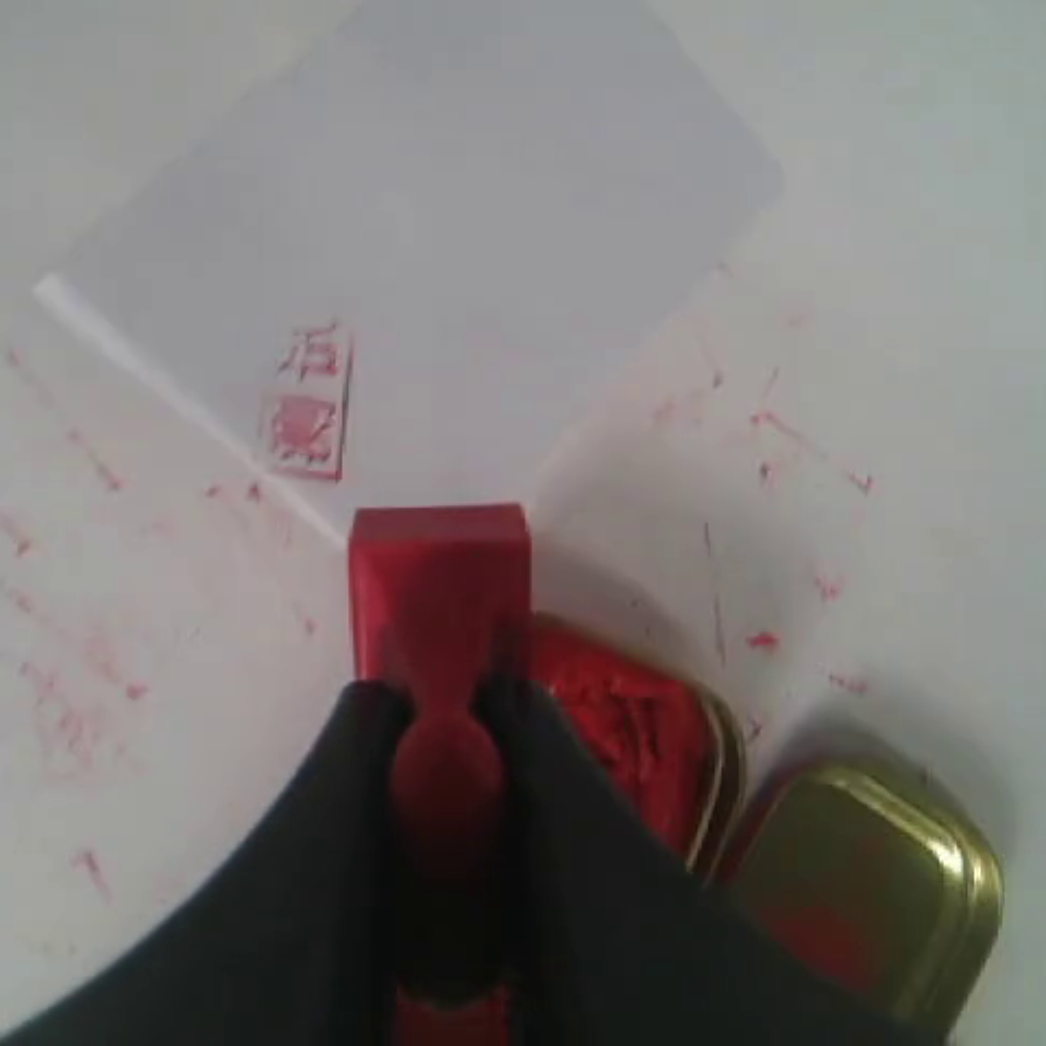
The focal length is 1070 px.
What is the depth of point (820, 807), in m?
0.288
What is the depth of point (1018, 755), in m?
0.312
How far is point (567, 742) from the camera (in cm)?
10.0
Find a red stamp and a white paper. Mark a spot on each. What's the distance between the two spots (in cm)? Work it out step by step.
Red stamp: at (308, 397), depth ~ 24.7 cm
White paper: at (487, 186), depth ~ 26.2 cm
Gap across the image ~ 6.7 cm
Depth gap = 26.2 - 24.7 = 1.5 cm
Total distance = sqrt(gap across the image**2 + depth gap**2) = sqrt(6.7**2 + 1.5**2) = 6.9 cm
